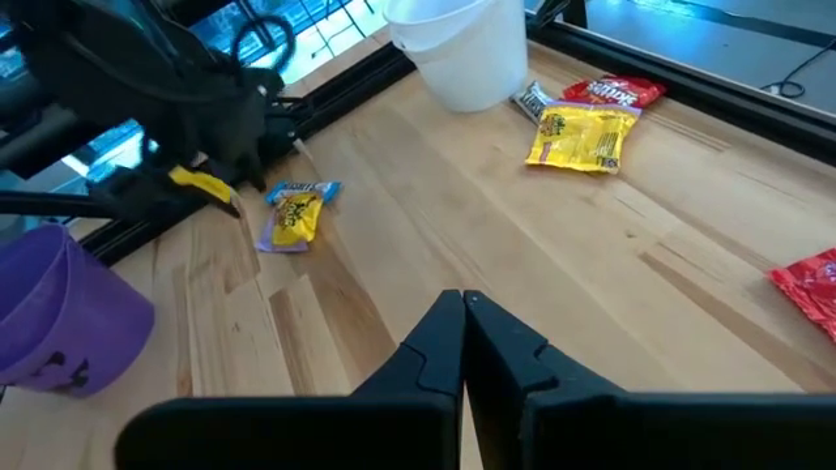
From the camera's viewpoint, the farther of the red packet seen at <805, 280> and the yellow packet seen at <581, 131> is the yellow packet.
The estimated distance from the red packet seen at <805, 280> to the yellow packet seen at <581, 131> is 19.3 cm.
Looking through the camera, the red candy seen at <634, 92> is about 37.8 cm away.
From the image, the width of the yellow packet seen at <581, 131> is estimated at 7.6 cm.
